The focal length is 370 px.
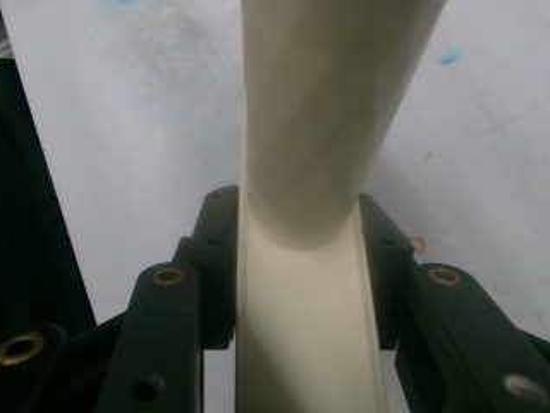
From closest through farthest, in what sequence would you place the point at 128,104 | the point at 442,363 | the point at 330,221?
the point at 442,363
the point at 330,221
the point at 128,104

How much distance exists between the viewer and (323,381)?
0.07 metres

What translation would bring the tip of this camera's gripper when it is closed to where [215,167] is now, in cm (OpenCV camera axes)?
(-3.5, -2.9, 8.8)

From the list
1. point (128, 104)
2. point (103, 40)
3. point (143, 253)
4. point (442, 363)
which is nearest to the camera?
point (442, 363)

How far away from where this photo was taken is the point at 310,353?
0.07 m

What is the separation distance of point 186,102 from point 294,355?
18.0 cm

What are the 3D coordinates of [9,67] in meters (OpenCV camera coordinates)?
(-0.237, -0.124, 0.318)

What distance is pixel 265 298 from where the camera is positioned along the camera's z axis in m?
0.08

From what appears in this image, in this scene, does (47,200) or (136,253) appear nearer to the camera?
(136,253)

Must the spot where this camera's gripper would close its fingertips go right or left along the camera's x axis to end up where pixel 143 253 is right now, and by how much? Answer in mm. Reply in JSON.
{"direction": "left", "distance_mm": 70}

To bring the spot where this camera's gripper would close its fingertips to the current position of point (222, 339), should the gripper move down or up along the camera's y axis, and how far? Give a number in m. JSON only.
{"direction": "down", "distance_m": 0.020}

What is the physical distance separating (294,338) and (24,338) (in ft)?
0.16

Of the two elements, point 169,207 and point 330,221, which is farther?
point 169,207

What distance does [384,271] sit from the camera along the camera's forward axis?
0.273 feet

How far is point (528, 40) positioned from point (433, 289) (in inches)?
7.82

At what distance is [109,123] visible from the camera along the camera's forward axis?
0.22 metres

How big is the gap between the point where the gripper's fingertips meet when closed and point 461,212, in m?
0.11

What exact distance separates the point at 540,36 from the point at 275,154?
0.685 ft

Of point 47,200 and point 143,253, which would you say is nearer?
point 143,253

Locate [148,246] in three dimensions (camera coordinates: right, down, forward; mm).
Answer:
(-65, 21, 189)

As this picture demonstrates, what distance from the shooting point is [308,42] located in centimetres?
5.3

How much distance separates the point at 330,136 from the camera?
65 mm

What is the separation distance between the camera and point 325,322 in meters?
0.07

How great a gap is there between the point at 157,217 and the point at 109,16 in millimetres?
155

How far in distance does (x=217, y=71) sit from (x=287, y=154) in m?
0.17

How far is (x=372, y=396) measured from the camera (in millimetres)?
67

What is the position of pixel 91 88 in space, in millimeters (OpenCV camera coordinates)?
(-116, -75, 230)
